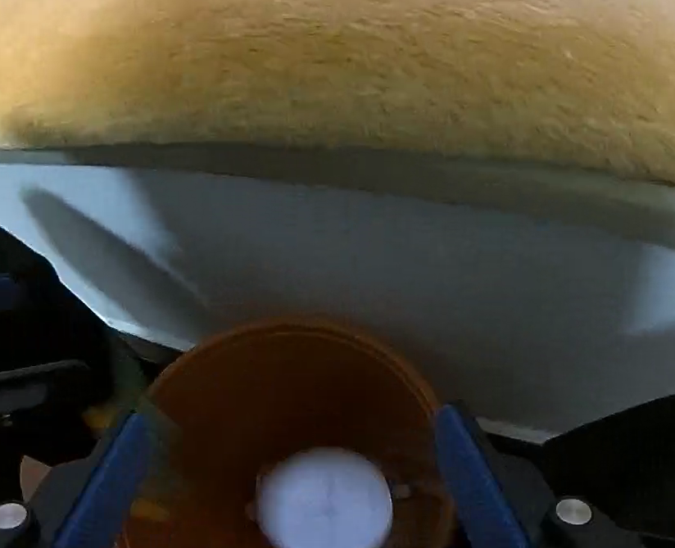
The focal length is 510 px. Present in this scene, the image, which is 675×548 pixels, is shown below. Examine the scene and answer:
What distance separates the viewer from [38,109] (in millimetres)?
190

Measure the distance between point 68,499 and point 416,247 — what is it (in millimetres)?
211

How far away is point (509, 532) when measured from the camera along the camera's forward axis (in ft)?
0.235

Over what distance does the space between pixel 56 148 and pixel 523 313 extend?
264 millimetres

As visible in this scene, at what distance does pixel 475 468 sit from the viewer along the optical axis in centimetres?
9.2

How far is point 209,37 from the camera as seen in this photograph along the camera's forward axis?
15.1cm

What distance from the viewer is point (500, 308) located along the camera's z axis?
0.918 ft

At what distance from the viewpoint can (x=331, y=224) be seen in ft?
0.875

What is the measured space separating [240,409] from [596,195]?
351 mm

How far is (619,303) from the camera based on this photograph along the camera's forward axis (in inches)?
9.13

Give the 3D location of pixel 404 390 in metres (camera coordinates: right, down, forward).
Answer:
(0.047, 0.079, 0.338)

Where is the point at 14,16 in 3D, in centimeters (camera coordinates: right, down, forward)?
(-17.3, -14.5, 20.8)

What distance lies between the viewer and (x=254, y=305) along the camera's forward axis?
39.3cm

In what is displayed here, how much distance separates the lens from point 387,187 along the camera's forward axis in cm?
19.0

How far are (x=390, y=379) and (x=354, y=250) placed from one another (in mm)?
113

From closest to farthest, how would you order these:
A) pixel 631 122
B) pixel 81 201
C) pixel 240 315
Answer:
pixel 631 122 < pixel 81 201 < pixel 240 315

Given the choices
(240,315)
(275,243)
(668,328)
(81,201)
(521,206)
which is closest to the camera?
(521,206)

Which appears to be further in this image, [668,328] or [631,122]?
[668,328]

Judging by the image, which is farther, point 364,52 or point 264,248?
point 264,248

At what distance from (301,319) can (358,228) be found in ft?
0.369

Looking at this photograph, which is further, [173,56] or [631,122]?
[173,56]

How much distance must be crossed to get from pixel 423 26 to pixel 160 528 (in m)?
0.372

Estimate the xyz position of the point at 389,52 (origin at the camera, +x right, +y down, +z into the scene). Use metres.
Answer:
(0.016, -0.063, 0.133)
